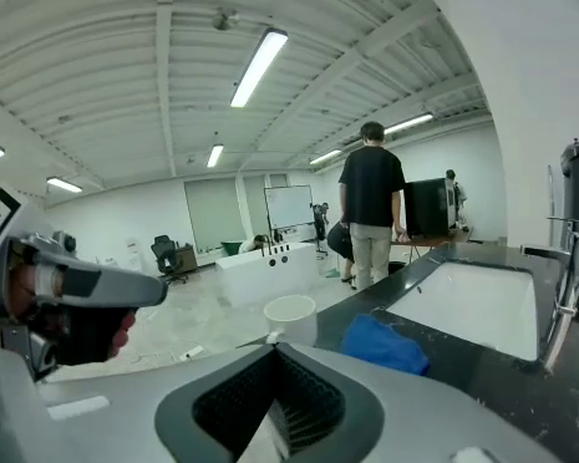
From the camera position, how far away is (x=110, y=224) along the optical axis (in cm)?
365.4

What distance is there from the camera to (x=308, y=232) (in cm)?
603.5

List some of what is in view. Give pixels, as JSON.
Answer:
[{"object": "mug", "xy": [290, 316]}]

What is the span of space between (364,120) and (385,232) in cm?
346.8

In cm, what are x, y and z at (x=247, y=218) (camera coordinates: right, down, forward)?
(-124.4, -39.7, 545.5)

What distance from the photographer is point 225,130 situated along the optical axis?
132.51 inches

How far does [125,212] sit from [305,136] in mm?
4968

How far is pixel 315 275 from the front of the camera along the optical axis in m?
2.973

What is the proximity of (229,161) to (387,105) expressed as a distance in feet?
12.982

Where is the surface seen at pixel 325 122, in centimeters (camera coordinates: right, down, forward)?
(80.3, -241.4, 389.3)

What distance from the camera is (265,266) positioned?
2.595 metres

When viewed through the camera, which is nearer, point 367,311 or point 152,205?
point 367,311

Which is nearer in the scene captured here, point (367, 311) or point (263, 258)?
point (367, 311)

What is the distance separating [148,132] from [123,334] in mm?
3726

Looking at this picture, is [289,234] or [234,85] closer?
[234,85]

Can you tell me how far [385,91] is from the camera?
278.5 cm

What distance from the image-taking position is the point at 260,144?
4138 millimetres

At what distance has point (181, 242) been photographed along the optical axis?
4.555 m
